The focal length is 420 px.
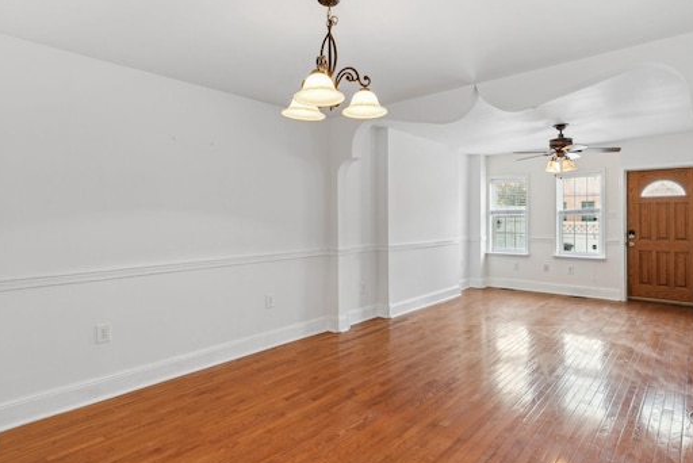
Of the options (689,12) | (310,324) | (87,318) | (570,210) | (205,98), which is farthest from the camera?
(570,210)

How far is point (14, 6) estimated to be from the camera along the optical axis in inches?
96.5

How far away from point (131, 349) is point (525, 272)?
21.4 feet

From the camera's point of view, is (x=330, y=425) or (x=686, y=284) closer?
(x=330, y=425)

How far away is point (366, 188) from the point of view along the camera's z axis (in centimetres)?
549

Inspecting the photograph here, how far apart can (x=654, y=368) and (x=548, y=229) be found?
396cm

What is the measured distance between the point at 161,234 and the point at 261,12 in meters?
2.07

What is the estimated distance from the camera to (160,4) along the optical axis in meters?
2.41

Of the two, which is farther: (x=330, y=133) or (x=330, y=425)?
(x=330, y=133)

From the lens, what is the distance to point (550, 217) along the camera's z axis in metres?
7.30

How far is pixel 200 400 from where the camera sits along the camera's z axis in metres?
3.26

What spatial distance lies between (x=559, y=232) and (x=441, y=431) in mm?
5648

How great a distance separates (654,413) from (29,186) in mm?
4583

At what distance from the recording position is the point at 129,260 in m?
3.47

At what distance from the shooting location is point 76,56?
10.3 ft

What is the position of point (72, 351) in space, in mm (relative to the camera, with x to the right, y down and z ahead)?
(-1993, 869, 3164)

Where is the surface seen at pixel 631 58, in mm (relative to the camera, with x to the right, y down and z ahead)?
(2074, -1255, 2933)

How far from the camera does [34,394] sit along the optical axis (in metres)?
2.99

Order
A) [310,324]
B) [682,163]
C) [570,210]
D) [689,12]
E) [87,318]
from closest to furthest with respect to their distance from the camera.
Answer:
[689,12], [87,318], [310,324], [682,163], [570,210]

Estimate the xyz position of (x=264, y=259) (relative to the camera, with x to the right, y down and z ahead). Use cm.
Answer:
(-85, 28, 441)

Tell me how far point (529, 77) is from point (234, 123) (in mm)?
2731

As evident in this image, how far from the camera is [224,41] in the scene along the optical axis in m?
2.90

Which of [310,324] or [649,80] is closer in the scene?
[649,80]
